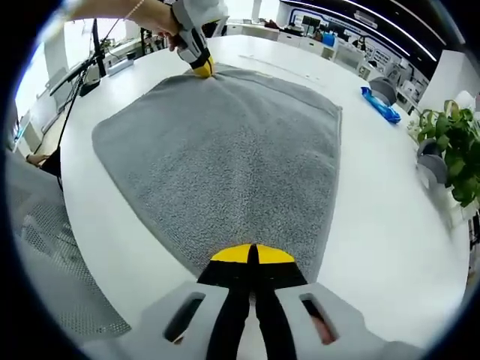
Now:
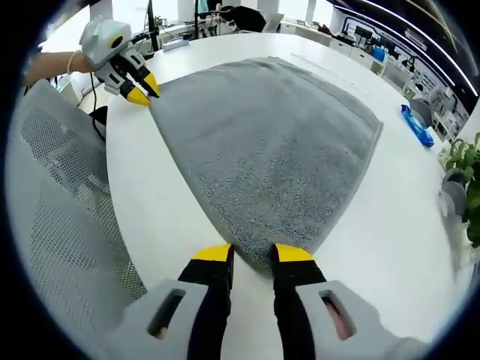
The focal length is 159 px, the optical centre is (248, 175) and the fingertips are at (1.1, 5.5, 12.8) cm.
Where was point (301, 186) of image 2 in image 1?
[280, 214]
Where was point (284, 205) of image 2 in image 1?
[268, 242]
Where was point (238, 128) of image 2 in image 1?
[193, 161]
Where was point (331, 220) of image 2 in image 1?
[322, 237]
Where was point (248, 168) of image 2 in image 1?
[220, 211]
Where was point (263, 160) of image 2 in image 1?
[233, 197]
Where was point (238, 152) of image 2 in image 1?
[204, 194]
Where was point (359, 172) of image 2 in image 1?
[334, 174]
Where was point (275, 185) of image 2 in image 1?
[253, 224]
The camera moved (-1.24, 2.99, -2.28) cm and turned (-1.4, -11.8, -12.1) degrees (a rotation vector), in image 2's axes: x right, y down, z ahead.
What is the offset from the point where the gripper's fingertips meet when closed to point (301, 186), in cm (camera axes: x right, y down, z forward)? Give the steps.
In image 1: (280, 214)
Lens distortion: small
Corrected for the turn = (280, 214) rotated by (1.4, 11.8, 12.1) degrees = (306, 222)
Parallax in y = 222 - 186 = 36 px
Pixels from centre = 222 - 175 = 47 px
Depth = (focal length × move down - pixels from centre × move ahead) / parallax = (159 × 2.99 - 47 × (-2.28)) / 36 = (475.41 - (-107.16)) / 36 = 582.57 / 36 = 16.2 cm
Right of the camera ≈ 5.7 cm
Down from the camera ≈ 1.2 cm
Offset = (right, down, depth) - fingertips = (5.7, 1.2, 16.2) - (1.1, 5.5, 12.8) = (4.6, -4.3, 3.4) cm
Would closing now pinch that exact spot? no
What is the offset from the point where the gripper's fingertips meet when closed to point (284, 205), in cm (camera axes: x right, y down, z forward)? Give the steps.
In image 1: (268, 242)
Lens distortion: too large to triangulate
Estimated depth ≈ 14.2 cm
Right of the camera ≈ 3.4 cm
Down from the camera ≈ 2.8 cm
Offset = (right, down, depth) - fingertips = (3.4, 2.8, 14.2) - (1.1, 5.5, 12.8) = (2.3, -2.7, 1.4) cm
Would closing now pinch that exact spot? no
